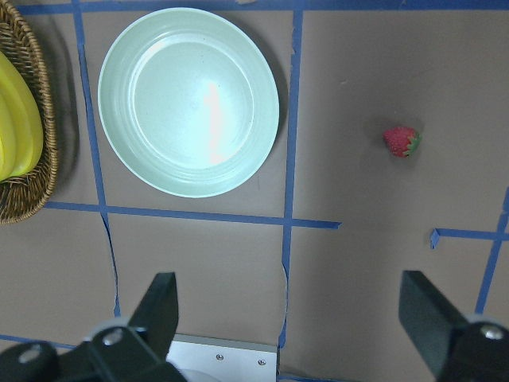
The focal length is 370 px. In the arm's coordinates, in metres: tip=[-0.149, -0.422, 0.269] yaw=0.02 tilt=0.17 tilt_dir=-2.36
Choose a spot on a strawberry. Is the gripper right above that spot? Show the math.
Strawberry: pixel (402, 139)
Going straight down, the gripper lands at: (306, 146)
Error right in the image: about 0.094 m
Error up in the image: about 0.014 m
Image right, in the arm's axes = (cos(yaw), sin(yaw)) = (cos(0.02), sin(0.02)) = (1.000, 0.020)
Image up, in the arm's axes = (-sin(yaw), cos(yaw)) = (-0.020, 1.000)
Move = error right * image right + error up * image up = 0.094 * (1.000, 0.020) + 0.014 * (-0.020, 1.000) = (0.094, 0.016) m
Target = tip + move = (-0.149, -0.422) + (0.094, 0.016) = (-0.055, -0.406) m
Distance to move = sqrt(0.094^2 + 0.016^2) = 0.095 m
Lined up (within 0.02 m)? 0.095 >= 0.02, so no
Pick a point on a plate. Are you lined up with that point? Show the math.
Plate: pixel (188, 95)
Going straight down, the gripper lands at: (306, 146)
Error right in the image: about -0.128 m
Error up in the image: about 0.059 m
Image right, in the arm's axes = (cos(yaw), sin(yaw)) = (cos(0.02), sin(0.02)) = (1.000, 0.020)
Image up, in the arm's axes = (-sin(yaw), cos(yaw)) = (-0.020, 1.000)
Move = error right * image right + error up * image up = -0.128 * (1.000, 0.020) + 0.059 * (-0.020, 1.000) = (-0.129, 0.056) m
Target = tip + move = (-0.149, -0.422) + (-0.129, 0.056) = (-0.278, -0.366) m
Distance to move = sqrt((-0.129)^2 + 0.056^2) = 0.141 m
Lined up (within 0.02 m)? 0.141 >= 0.02, so no
